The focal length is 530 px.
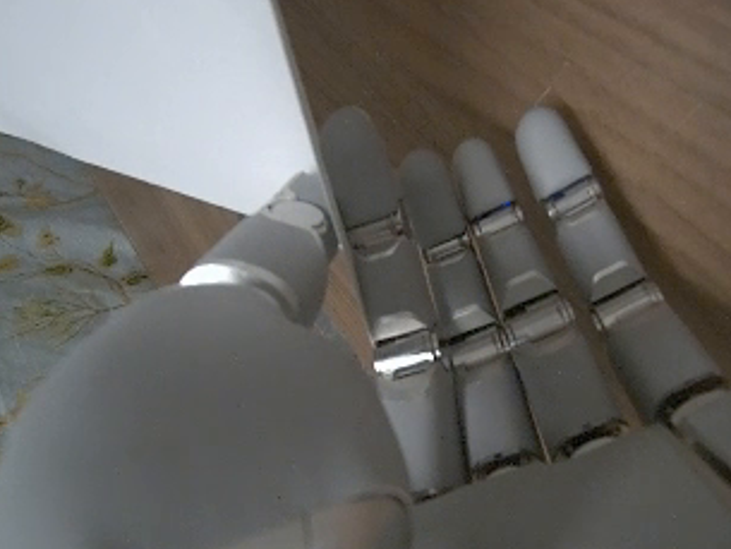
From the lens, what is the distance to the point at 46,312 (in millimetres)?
637

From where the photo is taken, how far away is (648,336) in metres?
0.103

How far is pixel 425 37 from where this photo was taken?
0.198 metres

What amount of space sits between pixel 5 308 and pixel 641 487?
708mm

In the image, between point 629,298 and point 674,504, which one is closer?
point 674,504

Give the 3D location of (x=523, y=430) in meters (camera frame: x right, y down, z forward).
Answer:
(0.033, 0.029, 0.103)

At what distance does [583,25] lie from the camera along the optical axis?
5.77 inches

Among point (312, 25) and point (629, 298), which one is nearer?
point (629, 298)

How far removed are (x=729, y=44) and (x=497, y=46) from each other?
0.233ft

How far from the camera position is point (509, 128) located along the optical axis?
17.6cm

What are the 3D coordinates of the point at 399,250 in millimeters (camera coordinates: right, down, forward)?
(9, -5, 125)

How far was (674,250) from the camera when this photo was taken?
138 mm

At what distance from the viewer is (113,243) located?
73.0 cm

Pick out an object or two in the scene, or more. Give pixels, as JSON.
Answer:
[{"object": "white sheet", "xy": [92, 34]}]

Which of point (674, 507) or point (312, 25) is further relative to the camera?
point (312, 25)

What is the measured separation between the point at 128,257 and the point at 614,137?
2.202 feet

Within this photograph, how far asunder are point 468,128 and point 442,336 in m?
0.094

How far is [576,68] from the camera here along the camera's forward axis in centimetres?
15.1
